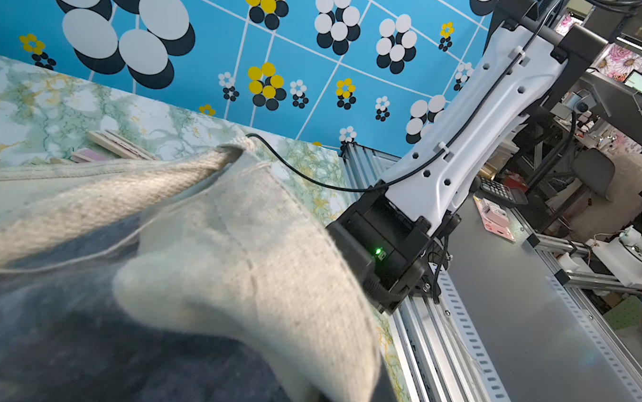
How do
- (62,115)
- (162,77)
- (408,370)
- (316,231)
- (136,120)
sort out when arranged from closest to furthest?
(316,231), (408,370), (62,115), (136,120), (162,77)

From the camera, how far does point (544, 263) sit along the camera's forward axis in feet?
2.567

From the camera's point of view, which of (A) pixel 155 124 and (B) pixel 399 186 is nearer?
(B) pixel 399 186

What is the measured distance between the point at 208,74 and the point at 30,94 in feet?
0.866

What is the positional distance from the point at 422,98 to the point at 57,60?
0.727 meters

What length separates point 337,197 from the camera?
646 mm

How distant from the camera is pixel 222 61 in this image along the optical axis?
2.067 feet

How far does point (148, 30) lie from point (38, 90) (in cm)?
18.7

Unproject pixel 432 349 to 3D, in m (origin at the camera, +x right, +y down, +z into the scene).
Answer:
(0.165, 0.201, 0.461)

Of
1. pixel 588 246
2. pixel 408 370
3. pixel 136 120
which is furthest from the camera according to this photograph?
pixel 588 246

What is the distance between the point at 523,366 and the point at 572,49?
1.550ft

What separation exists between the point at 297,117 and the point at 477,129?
518 mm

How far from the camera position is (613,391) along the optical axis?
21.46 inches

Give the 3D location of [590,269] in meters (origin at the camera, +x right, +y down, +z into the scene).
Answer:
(0.718, 0.171, 0.793)

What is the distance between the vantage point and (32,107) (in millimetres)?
495

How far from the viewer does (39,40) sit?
1.869 feet

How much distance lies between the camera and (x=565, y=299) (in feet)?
2.301

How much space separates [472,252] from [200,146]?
0.595 metres

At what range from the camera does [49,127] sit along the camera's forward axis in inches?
19.05

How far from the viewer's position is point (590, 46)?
23.4cm

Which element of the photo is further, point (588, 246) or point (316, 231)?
point (588, 246)

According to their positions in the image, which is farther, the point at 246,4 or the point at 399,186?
the point at 246,4

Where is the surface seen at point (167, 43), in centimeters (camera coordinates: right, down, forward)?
(-27.7, -27.2, 59.8)
